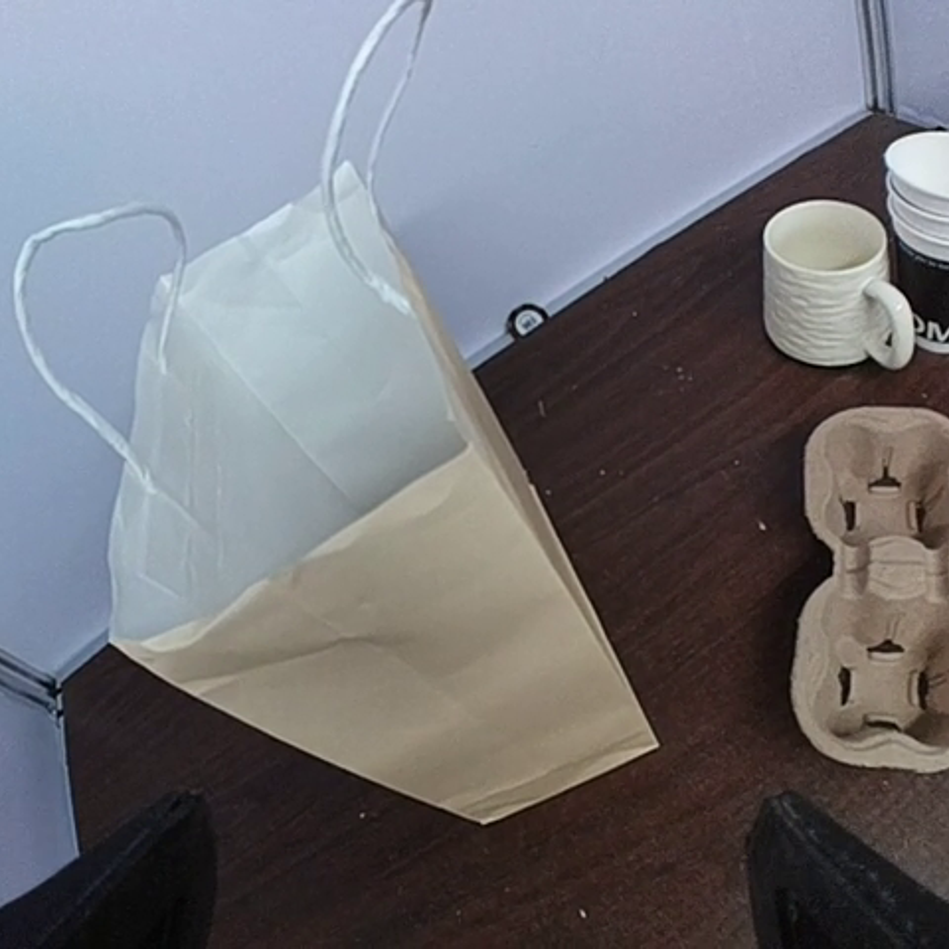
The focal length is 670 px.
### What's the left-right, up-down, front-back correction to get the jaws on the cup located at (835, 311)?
Right: 24 centimetres / up: 4 centimetres / forward: 35 centimetres.

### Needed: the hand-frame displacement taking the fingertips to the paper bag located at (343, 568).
Left: 3 centimetres / up: 1 centimetre / forward: 6 centimetres.

